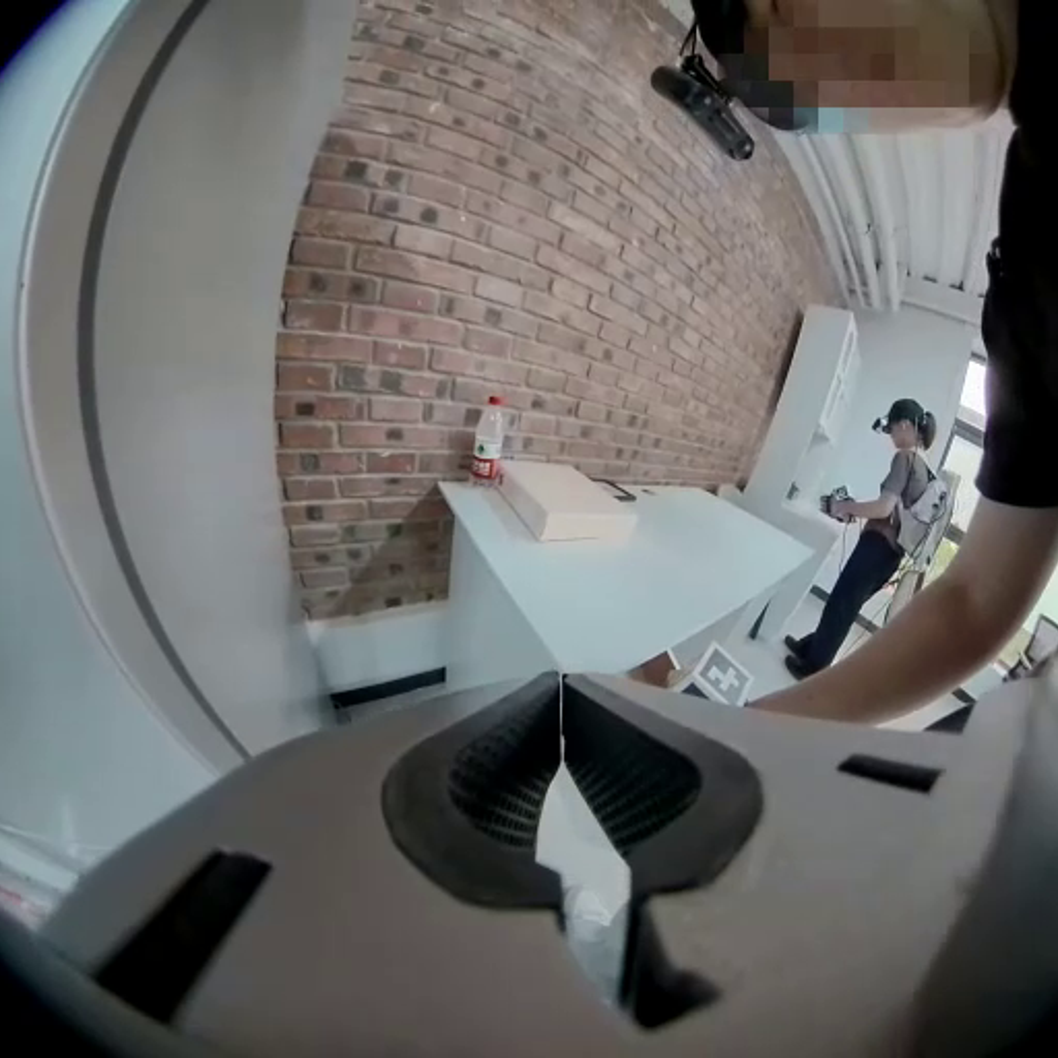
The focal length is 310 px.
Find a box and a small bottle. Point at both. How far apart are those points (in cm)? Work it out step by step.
Box: pixel (561, 505), depth: about 62.6 cm
Small bottle: pixel (488, 449), depth: about 71.4 cm
Offset across the image: about 21.9 cm
Depth offset = 71.4 - 62.6 = 8.8 cm
Distance = sqrt(offset across the image^2 + depth offset^2) = sqrt(21.9^2 + 8.8^2) = 23.6 cm
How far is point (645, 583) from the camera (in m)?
0.56
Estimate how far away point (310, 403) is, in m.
0.51
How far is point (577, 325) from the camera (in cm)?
75.5
